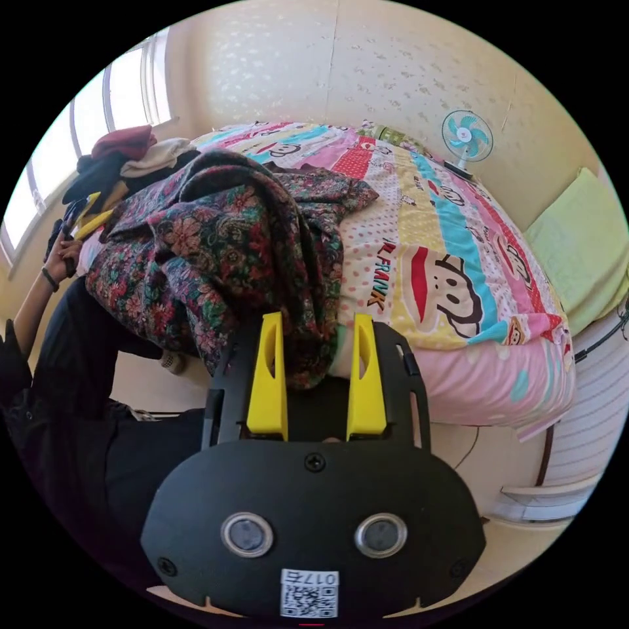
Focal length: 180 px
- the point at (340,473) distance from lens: 1.6 in
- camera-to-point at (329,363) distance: 8.5 in
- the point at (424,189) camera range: 19.4 in
